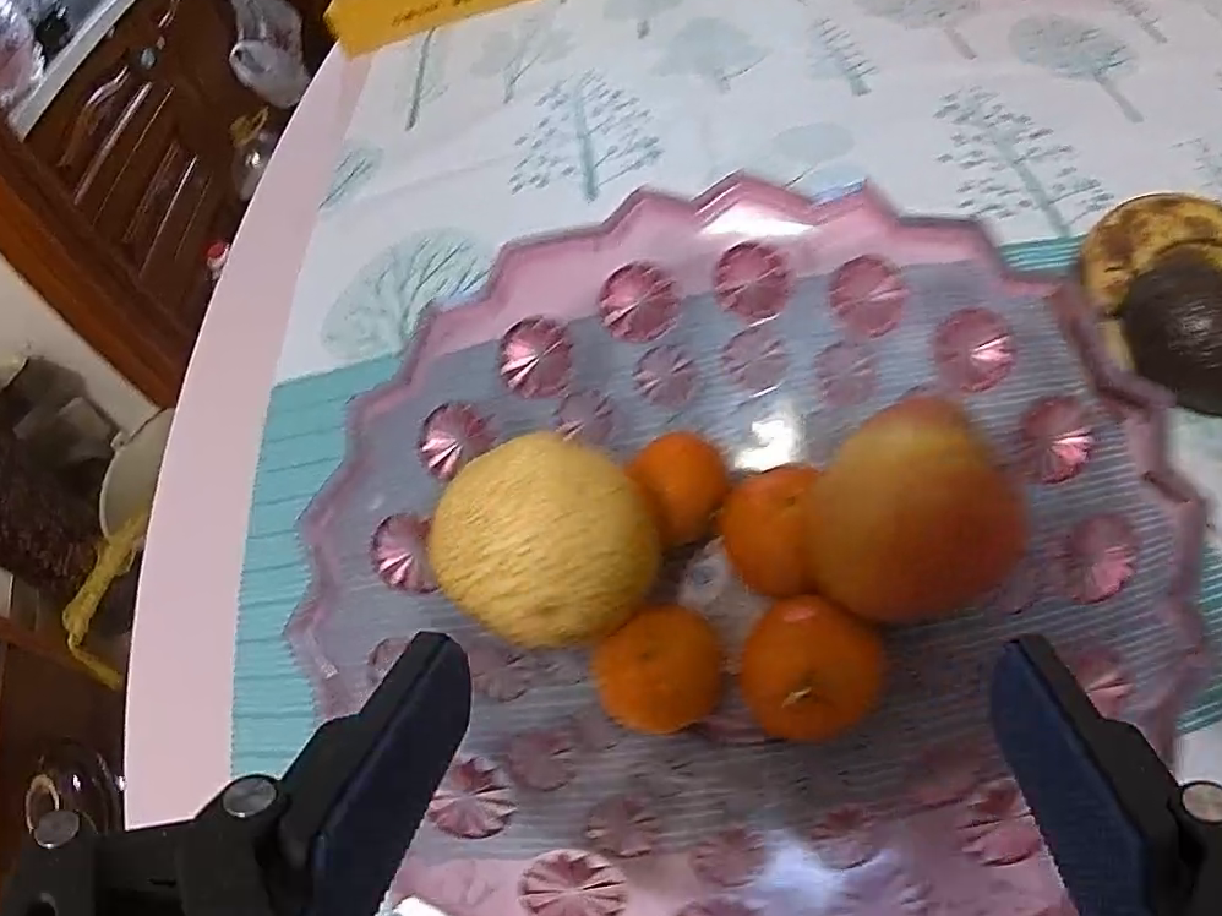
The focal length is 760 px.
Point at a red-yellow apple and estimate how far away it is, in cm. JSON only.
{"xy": [916, 516], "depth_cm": 19.4}
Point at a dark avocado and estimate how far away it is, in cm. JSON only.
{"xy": [1210, 344], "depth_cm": 24.3}
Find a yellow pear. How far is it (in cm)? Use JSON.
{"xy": [543, 540], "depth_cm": 19.1}
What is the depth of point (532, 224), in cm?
37.2
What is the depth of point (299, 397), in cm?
33.5
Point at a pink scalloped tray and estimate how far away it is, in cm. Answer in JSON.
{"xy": [677, 314], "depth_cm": 28.2}
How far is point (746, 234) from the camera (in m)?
0.27
